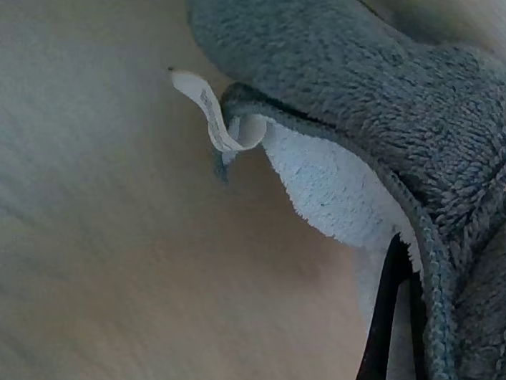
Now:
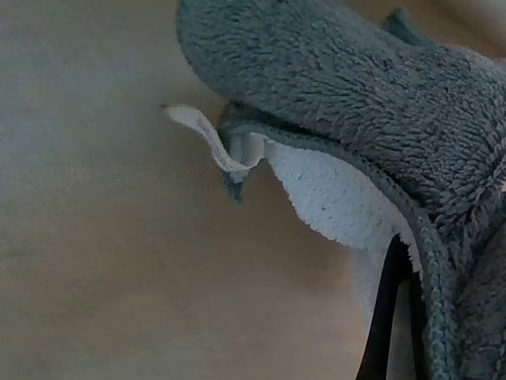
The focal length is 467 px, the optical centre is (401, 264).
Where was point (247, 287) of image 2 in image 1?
[301, 358]
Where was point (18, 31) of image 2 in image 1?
[155, 134]
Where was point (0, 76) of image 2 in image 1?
[134, 169]
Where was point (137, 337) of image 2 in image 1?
out of view
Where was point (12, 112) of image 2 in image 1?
[137, 198]
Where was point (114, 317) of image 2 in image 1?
[188, 379]
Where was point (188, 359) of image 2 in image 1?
out of view
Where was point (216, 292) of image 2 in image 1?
[275, 361]
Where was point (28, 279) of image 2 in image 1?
[123, 340]
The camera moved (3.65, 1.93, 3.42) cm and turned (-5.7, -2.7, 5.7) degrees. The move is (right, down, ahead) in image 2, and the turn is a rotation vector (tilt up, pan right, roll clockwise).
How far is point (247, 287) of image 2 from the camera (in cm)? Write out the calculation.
In image 1: (301, 358)
Lens distortion: small
Corrected for the turn = (301, 358) rotated by (5.7, 2.7, -5.7) degrees = (332, 318)
Parallax in x = 332 − 247 = 85 px
Pixels from centre = 332 − 401 = -69 px
Depth = (focal length × move right − pixels from centre × move ahead) / parallax = (467 × 3.65 − (-69) × 3.42) / 85 = (1704.55 − (-235.98)) / 85 = 1940.53 / 85 = 22.8 cm
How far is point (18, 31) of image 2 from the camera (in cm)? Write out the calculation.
In image 1: (155, 134)
Lens distortion: too large to triangulate
Estimated depth ≈ 17.3 cm
